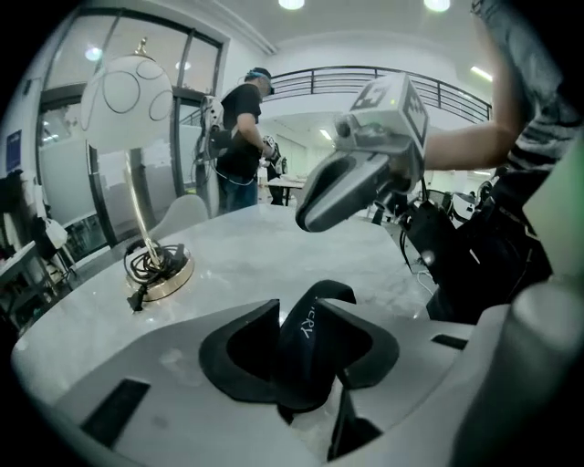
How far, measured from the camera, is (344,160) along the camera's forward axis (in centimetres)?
13.8

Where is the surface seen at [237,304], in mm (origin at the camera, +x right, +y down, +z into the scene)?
(-86, 108, 187)

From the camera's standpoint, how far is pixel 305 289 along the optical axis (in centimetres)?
22.3

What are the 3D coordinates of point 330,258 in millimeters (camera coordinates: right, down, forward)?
(83, 59, 308)

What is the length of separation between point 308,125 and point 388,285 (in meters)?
4.510

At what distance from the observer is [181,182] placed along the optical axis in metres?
2.265

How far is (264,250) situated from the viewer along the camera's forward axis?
1.064ft

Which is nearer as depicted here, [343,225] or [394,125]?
[394,125]

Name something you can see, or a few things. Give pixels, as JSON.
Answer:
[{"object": "case", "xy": [308, 333]}, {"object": "person", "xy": [240, 137]}, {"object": "coiled cord", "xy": [151, 265]}]

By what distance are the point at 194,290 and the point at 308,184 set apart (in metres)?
0.246

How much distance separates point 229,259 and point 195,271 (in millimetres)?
75

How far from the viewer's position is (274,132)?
11.958ft

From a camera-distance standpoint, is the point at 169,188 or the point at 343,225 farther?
the point at 169,188

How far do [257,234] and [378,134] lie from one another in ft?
1.184

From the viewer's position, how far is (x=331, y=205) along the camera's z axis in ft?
0.380

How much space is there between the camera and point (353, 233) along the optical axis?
441mm

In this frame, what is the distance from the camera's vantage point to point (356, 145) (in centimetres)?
12.9

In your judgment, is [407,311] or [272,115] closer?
[407,311]
